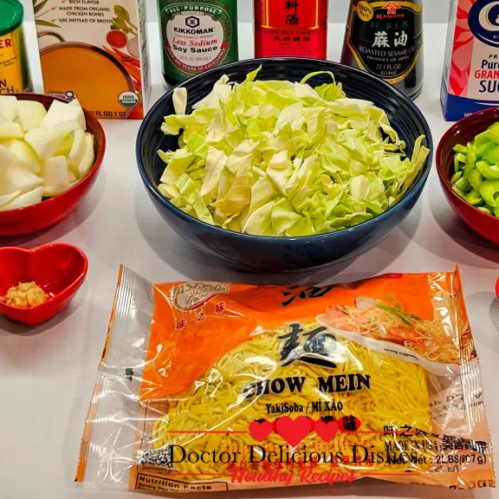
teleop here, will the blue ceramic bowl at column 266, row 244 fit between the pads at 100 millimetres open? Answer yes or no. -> no
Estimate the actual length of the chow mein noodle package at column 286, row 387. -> 270 millimetres
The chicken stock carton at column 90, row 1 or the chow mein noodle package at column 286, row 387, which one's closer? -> the chow mein noodle package
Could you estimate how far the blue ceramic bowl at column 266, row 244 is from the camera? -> 1045 millimetres
